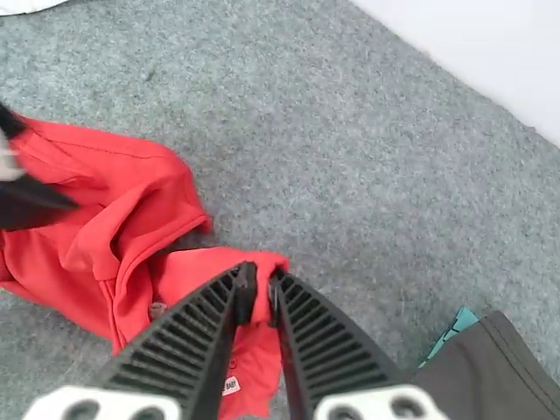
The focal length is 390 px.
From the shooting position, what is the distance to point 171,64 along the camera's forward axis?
14.30 inches

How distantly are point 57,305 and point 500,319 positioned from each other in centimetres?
33.5

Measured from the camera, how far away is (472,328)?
31.8cm

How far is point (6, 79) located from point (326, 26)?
0.298 m

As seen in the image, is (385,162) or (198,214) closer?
(198,214)

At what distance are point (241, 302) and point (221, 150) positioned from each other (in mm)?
252

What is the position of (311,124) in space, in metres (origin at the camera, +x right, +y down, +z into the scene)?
(0.023, -0.083, 0.381)

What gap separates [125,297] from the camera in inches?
10.01

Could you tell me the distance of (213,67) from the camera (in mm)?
372

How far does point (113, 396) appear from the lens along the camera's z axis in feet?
0.235

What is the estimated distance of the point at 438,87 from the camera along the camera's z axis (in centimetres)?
42.4

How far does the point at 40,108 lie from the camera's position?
1.081 feet

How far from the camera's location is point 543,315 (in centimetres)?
39.1

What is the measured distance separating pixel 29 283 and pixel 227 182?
0.540ft

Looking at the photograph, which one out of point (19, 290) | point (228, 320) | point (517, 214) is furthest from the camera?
point (517, 214)

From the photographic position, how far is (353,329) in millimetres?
99

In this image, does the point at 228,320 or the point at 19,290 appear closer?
the point at 228,320

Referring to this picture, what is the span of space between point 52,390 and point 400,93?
404 millimetres

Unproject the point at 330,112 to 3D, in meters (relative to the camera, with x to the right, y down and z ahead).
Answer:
(0.041, -0.097, 0.389)

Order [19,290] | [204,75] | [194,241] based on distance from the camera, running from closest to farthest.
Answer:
[19,290] < [194,241] < [204,75]

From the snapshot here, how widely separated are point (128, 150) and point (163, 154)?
29 millimetres

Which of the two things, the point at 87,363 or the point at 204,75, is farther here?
the point at 204,75

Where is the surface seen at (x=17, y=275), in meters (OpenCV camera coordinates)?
(-0.188, 0.045, 0.274)
